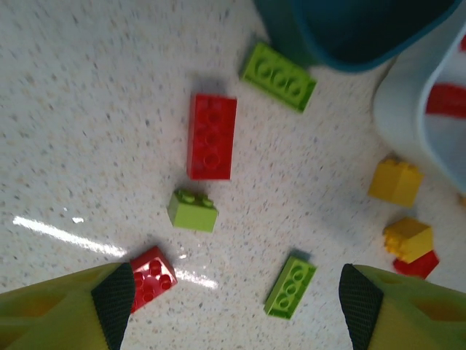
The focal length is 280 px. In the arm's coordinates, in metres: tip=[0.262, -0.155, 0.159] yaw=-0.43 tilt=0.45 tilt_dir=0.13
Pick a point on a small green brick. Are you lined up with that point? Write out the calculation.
Small green brick: pixel (192, 210)
Going straight down, the gripper lands at: (166, 175)
Offset right in the picture ≈ 0.014 m
Offset up in the picture ≈ -0.020 m
Picture right, in the arm's axes = (cos(yaw), sin(yaw)) = (cos(-0.43), sin(-0.43)) = (0.909, -0.417)
Picture up, in the arm's axes = (-sin(yaw), cos(yaw)) = (0.417, 0.909)
Move = offset right * picture right + offset up * picture up = 0.014 * (0.909, -0.417) + (-0.020) * (0.417, 0.909) = (0.004, -0.024) m
Goal = tip + move = (0.262, -0.155) + (0.004, -0.024) = (0.266, -0.179) m
Distance to move = sqrt(0.004^2 + (-0.024)^2) = 0.024 m
Lined up (within 0.02 m)? 0.024 >= 0.02, so no
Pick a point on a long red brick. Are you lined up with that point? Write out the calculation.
Long red brick: pixel (211, 136)
Going straight down, the gripper lands at: (166, 175)
Offset right in the picture ≈ 0.032 m
Offset up in the picture ≈ 0.032 m
Picture right, in the arm's axes = (cos(yaw), sin(yaw)) = (cos(-0.43), sin(-0.43)) = (0.909, -0.417)
Picture up, in the arm's axes = (-sin(yaw), cos(yaw)) = (0.417, 0.909)
Move = offset right * picture right + offset up * picture up = 0.032 * (0.909, -0.417) + 0.032 * (0.417, 0.909) = (0.042, 0.016) m
Goal = tip + move = (0.262, -0.155) + (0.042, 0.016) = (0.304, -0.139) m
Distance to move = sqrt(0.042^2 + 0.016^2) = 0.045 m
Lined up (within 0.02 m)? 0.045 >= 0.02, so no
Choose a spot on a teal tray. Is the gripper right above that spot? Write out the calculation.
Teal tray: pixel (350, 29)
Going straight down, the gripper lands at: (166, 175)
Offset right in the picture ≈ 0.171 m
Offset up in the picture ≈ 0.124 m
Picture right, in the arm's axes = (cos(yaw), sin(yaw)) = (cos(-0.43), sin(-0.43)) = (0.909, -0.417)
Picture up, in the arm's axes = (-sin(yaw), cos(yaw)) = (0.417, 0.909)
Move = offset right * picture right + offset up * picture up = 0.171 * (0.909, -0.417) + 0.124 * (0.417, 0.909) = (0.207, 0.041) m
Goal = tip + move = (0.262, -0.155) + (0.207, 0.041) = (0.469, -0.114) m
Distance to move = sqrt(0.207^2 + 0.041^2) = 0.211 m
Lined up (within 0.02 m)? 0.211 >= 0.02, so no
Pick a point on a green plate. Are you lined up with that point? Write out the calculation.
Green plate: pixel (279, 76)
Going straight down, the gripper lands at: (166, 175)
Offset right in the picture ≈ 0.096 m
Offset up in the picture ≈ 0.079 m
Picture right, in the arm's axes = (cos(yaw), sin(yaw)) = (cos(-0.43), sin(-0.43)) = (0.909, -0.417)
Picture up, in the arm's axes = (-sin(yaw), cos(yaw)) = (0.417, 0.909)
Move = offset right * picture right + offset up * picture up = 0.096 * (0.909, -0.417) + 0.079 * (0.417, 0.909) = (0.120, 0.032) m
Goal = tip + move = (0.262, -0.155) + (0.120, 0.032) = (0.382, -0.123) m
Distance to move = sqrt(0.120^2 + 0.032^2) = 0.124 m
Lined up (within 0.02 m)? 0.124 >= 0.02, so no
